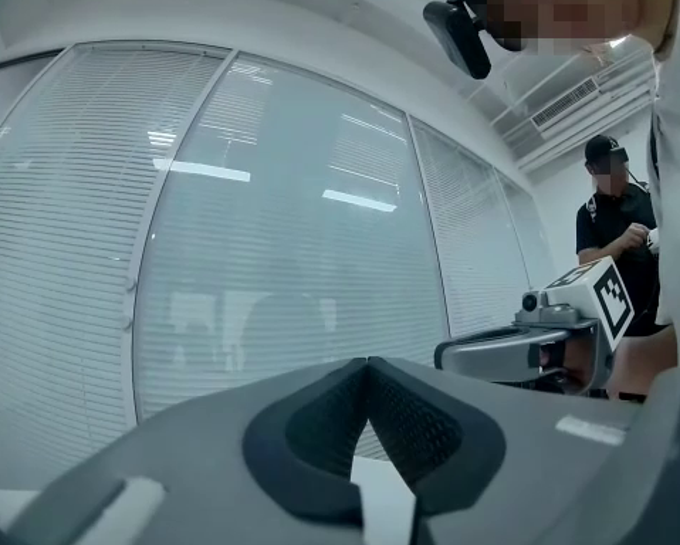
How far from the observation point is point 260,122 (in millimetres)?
678

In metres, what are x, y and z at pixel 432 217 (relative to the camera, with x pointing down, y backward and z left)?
(-0.263, -0.943, -0.440)

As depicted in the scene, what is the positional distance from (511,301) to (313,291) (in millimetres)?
1286

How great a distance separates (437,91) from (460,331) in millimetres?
1968

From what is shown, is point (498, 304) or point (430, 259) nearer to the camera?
point (430, 259)

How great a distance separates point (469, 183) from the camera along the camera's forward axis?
1.191 m

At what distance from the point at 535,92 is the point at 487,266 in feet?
7.882

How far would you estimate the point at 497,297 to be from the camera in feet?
3.464

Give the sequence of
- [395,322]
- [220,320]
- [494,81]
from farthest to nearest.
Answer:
1. [494,81]
2. [395,322]
3. [220,320]

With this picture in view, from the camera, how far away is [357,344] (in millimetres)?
674

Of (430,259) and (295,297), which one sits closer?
(295,297)

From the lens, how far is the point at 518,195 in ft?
5.375

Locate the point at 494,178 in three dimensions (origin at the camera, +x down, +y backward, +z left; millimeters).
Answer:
(-800, -1425, -1294)

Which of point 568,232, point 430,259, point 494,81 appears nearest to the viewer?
point 430,259

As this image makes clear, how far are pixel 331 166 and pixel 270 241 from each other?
383mm

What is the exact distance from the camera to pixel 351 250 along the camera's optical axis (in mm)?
734

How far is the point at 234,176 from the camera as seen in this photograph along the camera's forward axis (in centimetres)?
61.4

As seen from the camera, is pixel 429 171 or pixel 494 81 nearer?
pixel 429 171

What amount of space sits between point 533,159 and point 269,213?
2.926 m

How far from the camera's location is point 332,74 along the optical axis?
0.839 metres

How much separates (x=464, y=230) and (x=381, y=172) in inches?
22.96

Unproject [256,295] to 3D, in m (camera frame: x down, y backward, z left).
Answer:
(0.066, -0.585, 0.233)

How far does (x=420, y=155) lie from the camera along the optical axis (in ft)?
3.341
